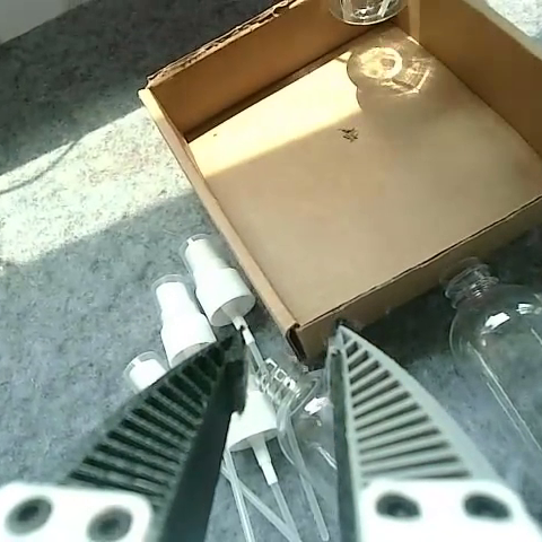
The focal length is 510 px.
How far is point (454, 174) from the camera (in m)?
0.241
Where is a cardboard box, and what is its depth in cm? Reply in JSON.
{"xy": [357, 158], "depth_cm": 25.7}
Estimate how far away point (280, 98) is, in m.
0.283
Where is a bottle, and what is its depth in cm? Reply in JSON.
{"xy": [531, 356], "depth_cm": 20.3}
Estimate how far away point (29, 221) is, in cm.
28.8
